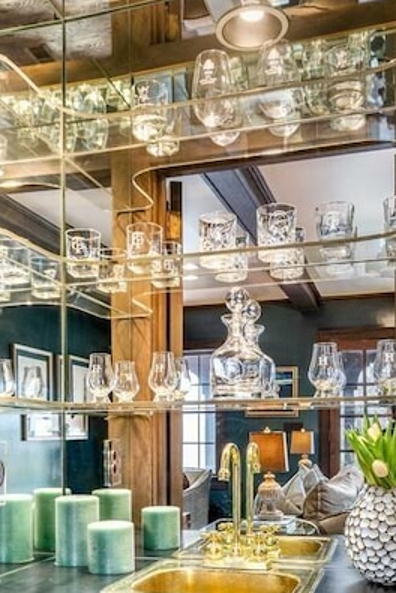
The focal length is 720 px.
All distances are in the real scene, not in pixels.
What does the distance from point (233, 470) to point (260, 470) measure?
0.19 metres

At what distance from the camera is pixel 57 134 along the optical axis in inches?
93.5

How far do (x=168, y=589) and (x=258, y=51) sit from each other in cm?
150

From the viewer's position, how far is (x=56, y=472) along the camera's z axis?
2.22 meters

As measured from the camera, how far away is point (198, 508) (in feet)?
8.18

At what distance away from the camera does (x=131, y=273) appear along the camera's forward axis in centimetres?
231

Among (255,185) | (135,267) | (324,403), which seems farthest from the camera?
(255,185)

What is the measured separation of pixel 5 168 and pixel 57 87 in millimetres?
364

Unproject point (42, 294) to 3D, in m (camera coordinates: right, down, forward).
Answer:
(-0.48, 0.01, 2.24)

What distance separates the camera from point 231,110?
2.16m

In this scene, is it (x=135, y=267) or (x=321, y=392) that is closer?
(x=321, y=392)

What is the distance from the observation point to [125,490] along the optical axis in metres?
2.19

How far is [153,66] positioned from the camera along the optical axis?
249 centimetres

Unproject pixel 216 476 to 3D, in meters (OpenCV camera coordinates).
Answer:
(0.06, 0.57, 2.22)

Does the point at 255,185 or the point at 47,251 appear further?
the point at 255,185

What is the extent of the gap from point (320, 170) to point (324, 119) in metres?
0.70

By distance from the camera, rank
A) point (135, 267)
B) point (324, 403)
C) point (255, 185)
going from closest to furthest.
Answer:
point (324, 403) → point (135, 267) → point (255, 185)

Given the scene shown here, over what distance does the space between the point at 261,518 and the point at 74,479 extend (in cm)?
62

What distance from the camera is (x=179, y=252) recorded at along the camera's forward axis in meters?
2.21

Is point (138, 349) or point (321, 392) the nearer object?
point (321, 392)

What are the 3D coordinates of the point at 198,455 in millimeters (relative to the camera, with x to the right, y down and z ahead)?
(3, 550, 2418)

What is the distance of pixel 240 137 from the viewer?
2369 millimetres

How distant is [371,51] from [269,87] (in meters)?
0.30
